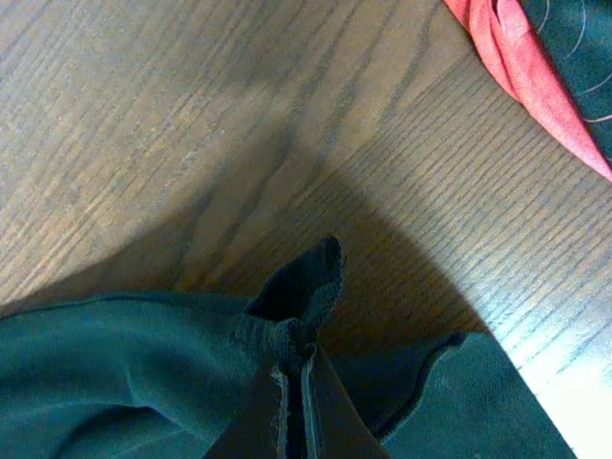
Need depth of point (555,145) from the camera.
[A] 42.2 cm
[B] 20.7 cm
[B]

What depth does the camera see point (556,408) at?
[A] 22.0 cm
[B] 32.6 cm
[A]

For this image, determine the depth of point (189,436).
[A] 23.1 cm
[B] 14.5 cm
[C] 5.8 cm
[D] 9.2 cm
[A]

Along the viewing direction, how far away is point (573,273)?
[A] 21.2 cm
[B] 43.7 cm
[A]

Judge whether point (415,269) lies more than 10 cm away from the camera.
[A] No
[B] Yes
[B]

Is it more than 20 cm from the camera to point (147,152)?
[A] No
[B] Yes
[B]

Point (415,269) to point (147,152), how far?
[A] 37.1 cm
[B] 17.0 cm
[B]

